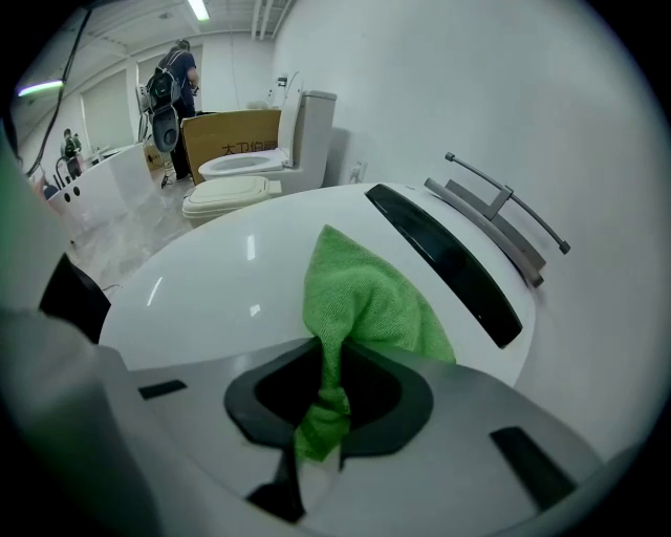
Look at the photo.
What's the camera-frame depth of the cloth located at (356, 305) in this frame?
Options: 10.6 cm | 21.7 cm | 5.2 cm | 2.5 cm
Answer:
10.6 cm
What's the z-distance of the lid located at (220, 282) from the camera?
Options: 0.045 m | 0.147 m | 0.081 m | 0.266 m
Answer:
0.147 m
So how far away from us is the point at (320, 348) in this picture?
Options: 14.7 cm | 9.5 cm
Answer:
9.5 cm
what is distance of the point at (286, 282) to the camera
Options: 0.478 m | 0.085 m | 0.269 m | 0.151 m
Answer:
0.151 m
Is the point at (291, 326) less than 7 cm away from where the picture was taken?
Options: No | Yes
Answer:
No
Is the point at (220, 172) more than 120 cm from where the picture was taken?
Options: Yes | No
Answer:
No
